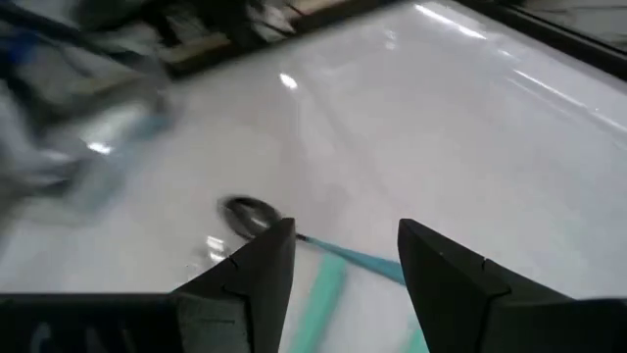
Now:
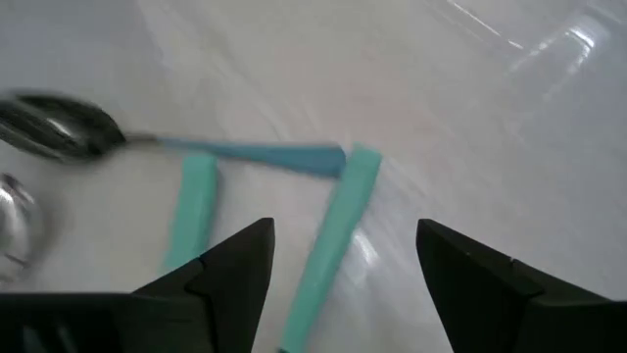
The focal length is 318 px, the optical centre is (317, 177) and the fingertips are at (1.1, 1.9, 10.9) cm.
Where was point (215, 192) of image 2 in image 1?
[338, 286]
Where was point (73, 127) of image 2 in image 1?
[265, 222]
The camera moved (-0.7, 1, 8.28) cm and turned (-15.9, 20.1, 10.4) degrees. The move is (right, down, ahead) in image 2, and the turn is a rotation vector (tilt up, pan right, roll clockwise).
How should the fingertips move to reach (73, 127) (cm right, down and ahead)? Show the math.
In image 1: (265, 222)
Lens distortion: small
Without the rotation = (265, 222) rotated by (15.9, -20.1, -10.4) degrees = (141, 154)
Parallax in x = 141 - 73 = 68 px
Pixels from centre = 141 - 317 = -176 px
Depth = (focal length * move right - pixels from centre * move ahead) / parallax = (318 * (-0.7) - (-176) * 8.28) / 68 = (-222.6 - (-1457.28)) / 68 = 1234.68 / 68 = 18.2 cm
Right of the camera ~ -14.2 cm
Down from the camera ~ -2.9 cm
Offset = (right, down, depth) - fingertips = (-14.2, -2.9, 18.2) - (1.1, 1.9, 10.9) = (-15.3, -4.8, 7.3) cm
Is that point where the fingertips would close? no
